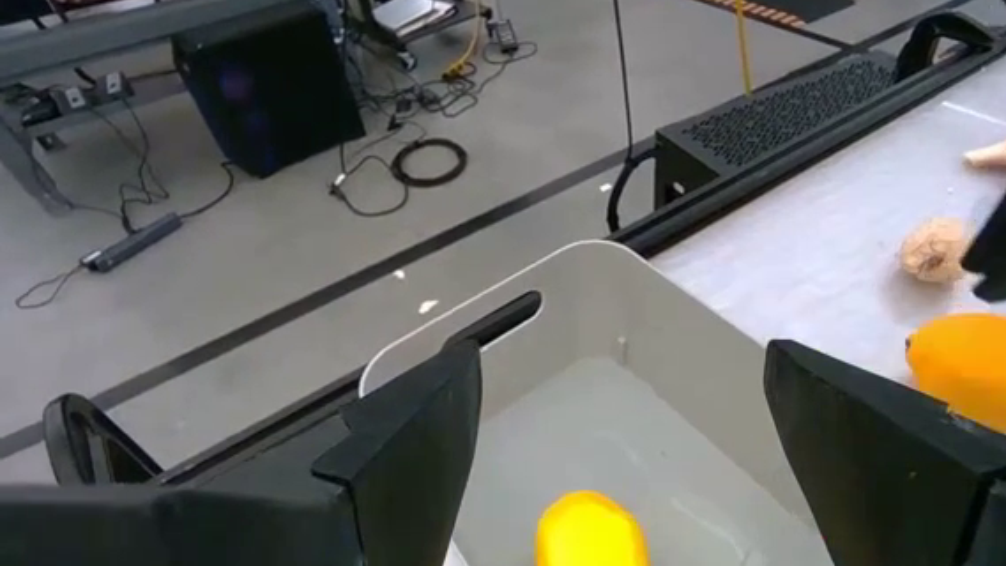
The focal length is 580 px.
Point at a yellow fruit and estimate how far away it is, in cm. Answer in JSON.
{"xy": [591, 550], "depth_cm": 21.9}
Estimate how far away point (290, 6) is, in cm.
201.8
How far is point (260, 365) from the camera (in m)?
1.498
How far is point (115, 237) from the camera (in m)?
1.970
